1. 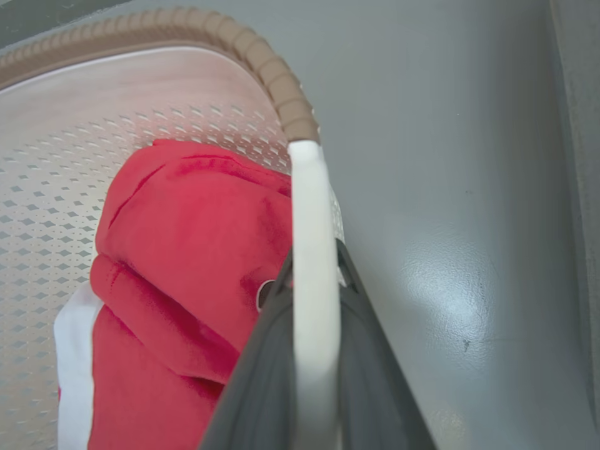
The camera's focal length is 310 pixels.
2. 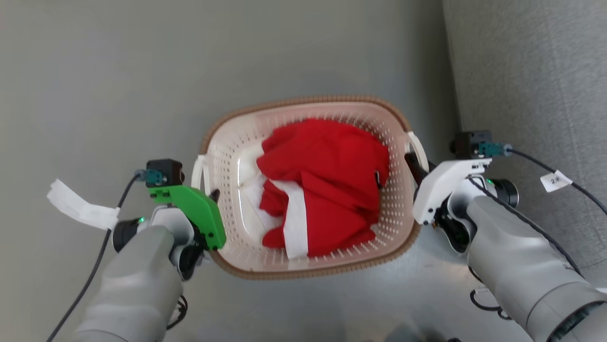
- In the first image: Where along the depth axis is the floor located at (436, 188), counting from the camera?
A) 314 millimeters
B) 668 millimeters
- A
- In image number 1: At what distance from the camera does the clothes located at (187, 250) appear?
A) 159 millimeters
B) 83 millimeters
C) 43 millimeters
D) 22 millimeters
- A
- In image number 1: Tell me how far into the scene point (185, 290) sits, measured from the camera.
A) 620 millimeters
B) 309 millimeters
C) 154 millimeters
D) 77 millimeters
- C
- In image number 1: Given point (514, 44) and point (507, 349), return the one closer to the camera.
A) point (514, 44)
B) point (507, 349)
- B
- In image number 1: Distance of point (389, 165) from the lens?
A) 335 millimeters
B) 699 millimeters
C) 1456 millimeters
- A
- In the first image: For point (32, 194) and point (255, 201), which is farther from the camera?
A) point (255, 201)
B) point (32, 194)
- B
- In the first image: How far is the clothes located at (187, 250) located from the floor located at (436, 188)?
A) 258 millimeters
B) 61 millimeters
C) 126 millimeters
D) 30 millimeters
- A
